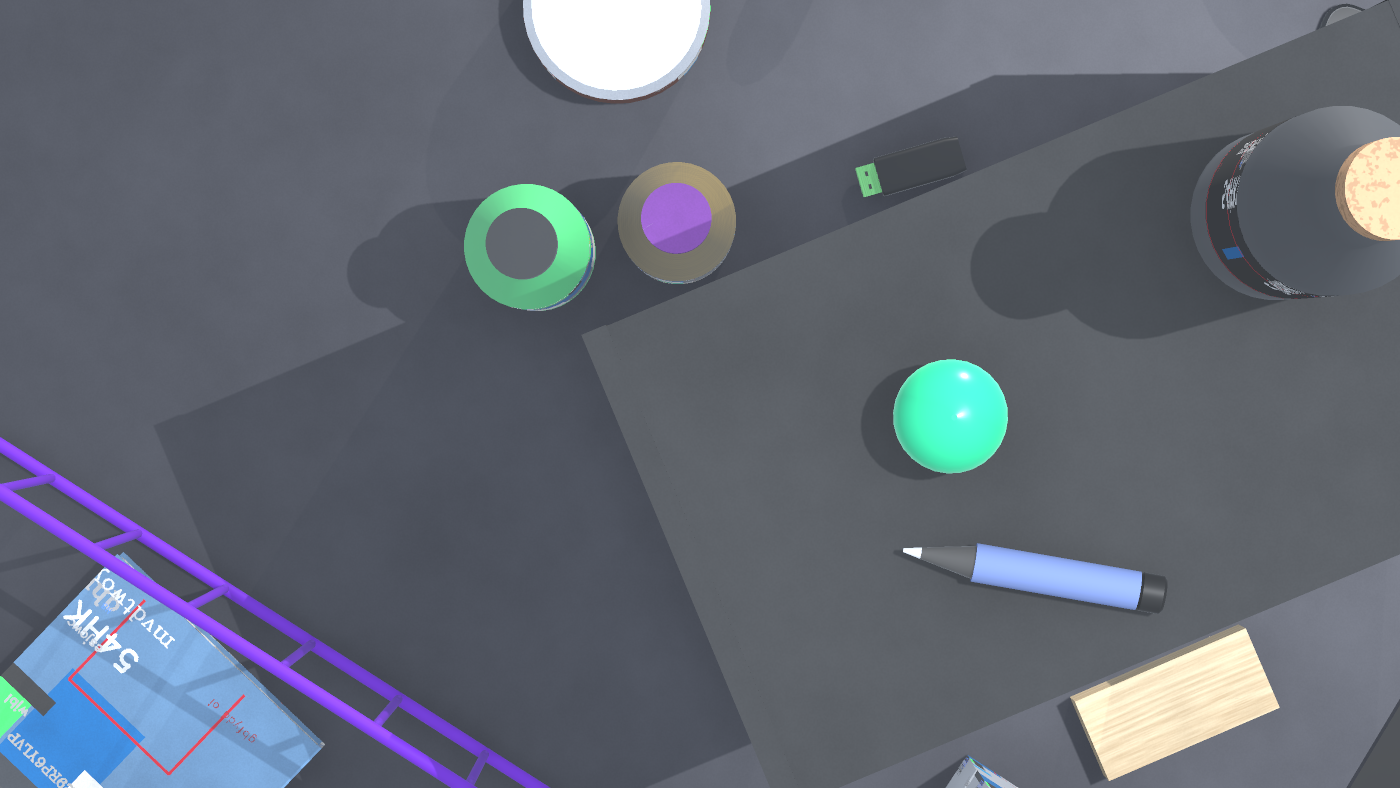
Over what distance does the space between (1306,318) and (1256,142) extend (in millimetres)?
125

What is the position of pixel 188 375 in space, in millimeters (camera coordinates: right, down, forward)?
(-236, -9, 1750)

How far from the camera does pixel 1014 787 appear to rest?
1.736 metres

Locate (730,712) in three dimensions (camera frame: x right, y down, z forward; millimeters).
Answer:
(14, 147, 1752)

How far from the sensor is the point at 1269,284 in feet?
4.101

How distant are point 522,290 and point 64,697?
0.996 ft

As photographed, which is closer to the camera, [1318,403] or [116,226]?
[1318,403]

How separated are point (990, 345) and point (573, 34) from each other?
433 millimetres

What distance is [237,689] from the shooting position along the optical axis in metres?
1.732

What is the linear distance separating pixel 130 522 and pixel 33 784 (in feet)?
0.418

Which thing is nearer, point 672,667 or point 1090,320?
point 1090,320

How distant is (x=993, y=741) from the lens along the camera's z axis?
5.750 feet

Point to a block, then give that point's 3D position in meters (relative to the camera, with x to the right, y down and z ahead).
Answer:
(1174,702), at (0.217, 0.141, 1.729)

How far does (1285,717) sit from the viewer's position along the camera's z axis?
1.752 metres

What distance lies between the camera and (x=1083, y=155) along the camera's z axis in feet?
4.386

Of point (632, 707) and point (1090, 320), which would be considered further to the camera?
point (632, 707)

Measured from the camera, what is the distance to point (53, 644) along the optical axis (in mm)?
1732

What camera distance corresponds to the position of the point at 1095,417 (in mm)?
1338
